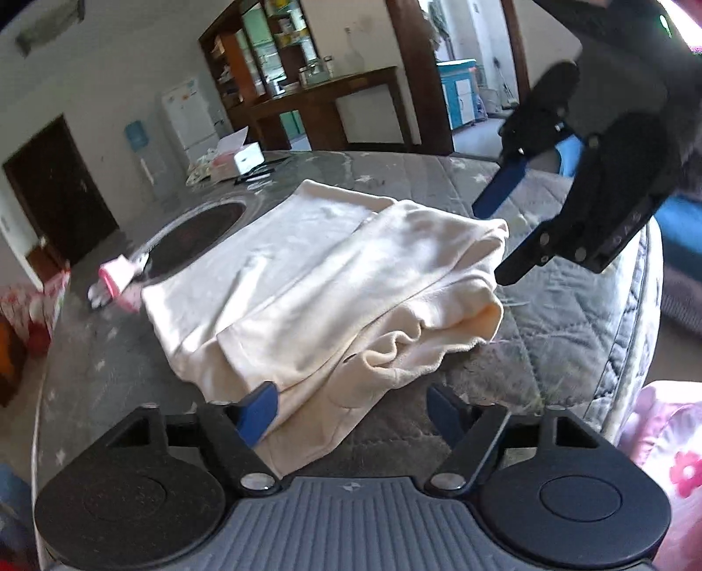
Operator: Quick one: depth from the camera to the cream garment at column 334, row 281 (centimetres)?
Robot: around 24.6 centimetres
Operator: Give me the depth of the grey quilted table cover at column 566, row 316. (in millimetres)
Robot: around 183 millimetres
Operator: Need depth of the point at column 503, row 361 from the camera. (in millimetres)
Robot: around 177 millimetres
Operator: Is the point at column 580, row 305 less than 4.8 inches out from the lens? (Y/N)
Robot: N
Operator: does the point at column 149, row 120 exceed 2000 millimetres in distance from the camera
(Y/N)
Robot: Y
